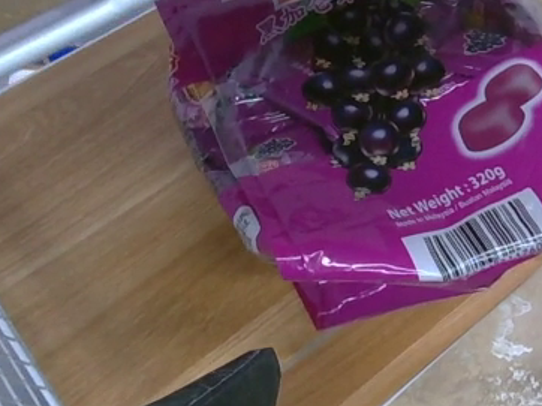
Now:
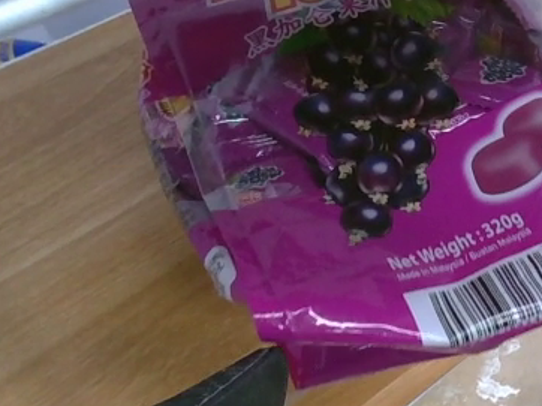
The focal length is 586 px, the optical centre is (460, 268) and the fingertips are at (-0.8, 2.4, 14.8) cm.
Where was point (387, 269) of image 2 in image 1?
[387, 219]
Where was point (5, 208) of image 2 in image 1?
[59, 191]
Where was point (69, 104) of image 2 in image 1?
[106, 97]
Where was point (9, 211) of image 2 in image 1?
[63, 194]
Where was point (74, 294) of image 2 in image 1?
[123, 261]
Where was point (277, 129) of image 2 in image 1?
[289, 106]
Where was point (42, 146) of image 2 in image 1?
[86, 135]
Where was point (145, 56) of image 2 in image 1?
[172, 48]
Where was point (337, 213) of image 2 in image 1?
[344, 174]
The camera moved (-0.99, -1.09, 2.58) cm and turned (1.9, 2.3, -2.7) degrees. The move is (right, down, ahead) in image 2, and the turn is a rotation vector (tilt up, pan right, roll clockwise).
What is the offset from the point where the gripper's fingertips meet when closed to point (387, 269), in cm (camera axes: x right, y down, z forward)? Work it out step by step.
Same point in image 1: (387, 219)
Lens distortion: small
Corrected for the turn = (387, 219) rotated by (-1.9, -2.3, 2.7) degrees = (365, 234)
Shift in y = 234 - 269 = -35 px
Pixels from centre = 234 - 268 = -34 px
Depth = (focal length * move down - pixels from centre * move ahead) / shift = (586 * (-1.09) - (-34) * 2.58) / (-35) = (-638.74 - (-87.72)) / (-35) = -551.02 / (-35) = 15.7 cm
Right of the camera = (x - centre x) * depth / focal length = (387 - 460) * 15.7 / 586 = -2.0 cm
Down from the camera = (y - centre y) * depth / focal length = (269 - 268) * 15.7 / 586 = 0.0 cm
Offset = (right, down, depth) - fingertips = (-2.0, 0.0, 15.7) - (-0.8, 2.4, 14.8) = (-1.2, -2.4, 0.9) cm
Between the fingers? no
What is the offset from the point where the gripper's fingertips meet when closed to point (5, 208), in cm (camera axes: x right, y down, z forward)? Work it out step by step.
Same point in image 1: (59, 191)
Lens distortion: small
Corrected for the turn = (59, 191) rotated by (-1.9, -2.3, 2.7) degrees = (29, 189)
Shift in x = 29 - 5 = 24 px
Pixels from centre = 29 - 460 = -431 px
Depth = (focal length * move right - pixels from centre * move ahead) / shift = (586 * (-0.99) - (-431) * 2.58) / 24 = (-580.14 - (-1111.98)) / 24 = 531.84 / 24 = 22.2 cm
Right of the camera ≈ -17.5 cm
Down from the camera ≈ -2.3 cm
Offset = (right, down, depth) - fingertips = (-17.5, -2.3, 22.2) - (-0.8, 2.4, 14.8) = (-16.7, -4.7, 7.4) cm
Between the fingers? no
